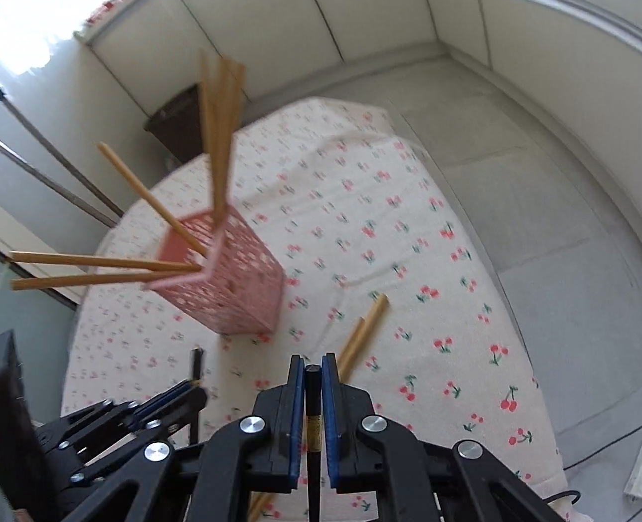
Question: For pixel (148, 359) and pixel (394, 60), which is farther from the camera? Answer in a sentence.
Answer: As for pixel (148, 359) and pixel (394, 60), the farther away is pixel (394, 60).

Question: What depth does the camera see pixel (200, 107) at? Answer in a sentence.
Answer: Relative to the camera, pixel (200, 107) sits at a depth of 86.9 cm.

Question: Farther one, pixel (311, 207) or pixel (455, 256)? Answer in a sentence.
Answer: Of pixel (311, 207) and pixel (455, 256), the one with the larger depth is pixel (311, 207).

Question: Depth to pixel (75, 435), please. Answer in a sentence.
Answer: The camera sees pixel (75, 435) at a depth of 12.9 cm.

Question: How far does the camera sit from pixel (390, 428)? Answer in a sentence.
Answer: The distance from the camera to pixel (390, 428) is 7.0 cm.

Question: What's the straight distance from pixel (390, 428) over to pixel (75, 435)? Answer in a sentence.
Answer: Pixel (75, 435) lies at a distance from pixel (390, 428) of about 20.4 cm.

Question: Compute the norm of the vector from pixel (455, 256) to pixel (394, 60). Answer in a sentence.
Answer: The estimated distance from pixel (394, 60) to pixel (455, 256) is 114.5 cm.

